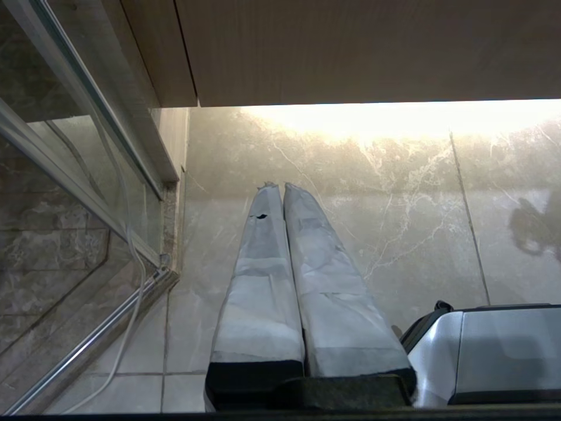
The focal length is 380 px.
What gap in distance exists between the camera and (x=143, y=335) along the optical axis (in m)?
0.604

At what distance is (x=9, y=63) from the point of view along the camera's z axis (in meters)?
0.256

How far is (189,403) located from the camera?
0.576 metres

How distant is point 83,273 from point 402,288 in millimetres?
559

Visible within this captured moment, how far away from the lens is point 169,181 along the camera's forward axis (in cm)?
67.2

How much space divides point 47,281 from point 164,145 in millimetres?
304

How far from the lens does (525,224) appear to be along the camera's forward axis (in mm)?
773

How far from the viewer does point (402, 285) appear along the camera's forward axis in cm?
70.5

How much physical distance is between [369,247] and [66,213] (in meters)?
0.558

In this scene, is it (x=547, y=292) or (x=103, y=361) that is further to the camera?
(x=547, y=292)

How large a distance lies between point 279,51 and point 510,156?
1.944ft

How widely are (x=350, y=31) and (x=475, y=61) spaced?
0.188 m

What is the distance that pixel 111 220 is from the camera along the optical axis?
1.382 ft

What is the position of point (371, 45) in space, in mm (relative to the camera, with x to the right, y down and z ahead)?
(112, -204, 486)

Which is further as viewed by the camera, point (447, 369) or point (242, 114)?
point (242, 114)

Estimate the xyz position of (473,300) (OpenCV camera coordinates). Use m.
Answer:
(0.330, 0.156, 0.683)

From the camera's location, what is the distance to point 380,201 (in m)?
0.760

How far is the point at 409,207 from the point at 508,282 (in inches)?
8.50

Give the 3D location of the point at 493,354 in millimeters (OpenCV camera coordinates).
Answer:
(237, 162, 444)

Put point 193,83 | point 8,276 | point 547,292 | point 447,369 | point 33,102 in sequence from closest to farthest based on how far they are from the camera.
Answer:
point 33,102, point 447,369, point 193,83, point 8,276, point 547,292

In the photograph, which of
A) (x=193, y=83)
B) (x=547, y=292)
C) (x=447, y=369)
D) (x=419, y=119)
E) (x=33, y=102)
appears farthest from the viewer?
(x=419, y=119)

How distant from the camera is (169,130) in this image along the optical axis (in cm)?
59.6

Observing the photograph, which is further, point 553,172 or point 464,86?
point 553,172
